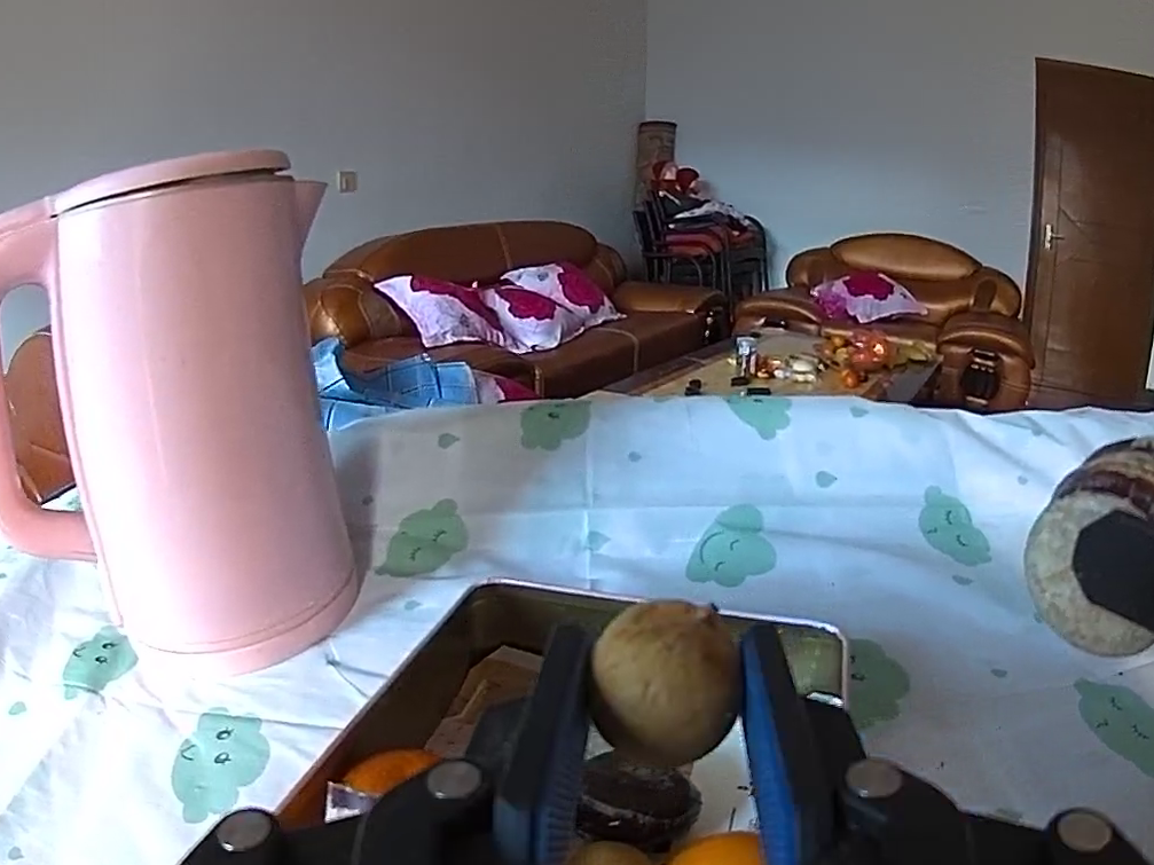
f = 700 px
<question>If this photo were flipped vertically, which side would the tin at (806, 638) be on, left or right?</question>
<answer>Right</answer>
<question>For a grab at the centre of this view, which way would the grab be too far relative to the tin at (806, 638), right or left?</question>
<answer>Left</answer>
